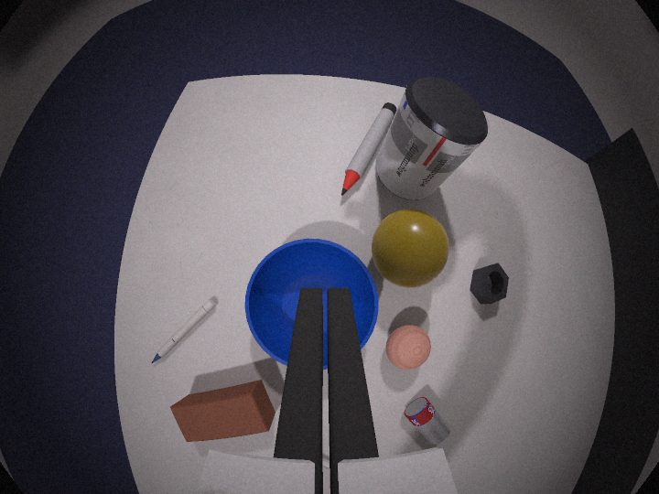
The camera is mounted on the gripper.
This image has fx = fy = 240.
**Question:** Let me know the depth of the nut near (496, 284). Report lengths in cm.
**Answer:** 22.3 cm.

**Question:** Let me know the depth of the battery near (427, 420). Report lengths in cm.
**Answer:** 17.0 cm.

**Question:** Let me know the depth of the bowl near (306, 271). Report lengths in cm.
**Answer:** 21.5 cm.

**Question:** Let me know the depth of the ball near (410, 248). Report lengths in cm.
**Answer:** 16.8 cm.

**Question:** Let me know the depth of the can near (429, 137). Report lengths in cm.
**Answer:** 15.2 cm.

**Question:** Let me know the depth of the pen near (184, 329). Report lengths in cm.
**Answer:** 19.2 cm.

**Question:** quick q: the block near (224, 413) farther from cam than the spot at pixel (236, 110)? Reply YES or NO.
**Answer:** NO.

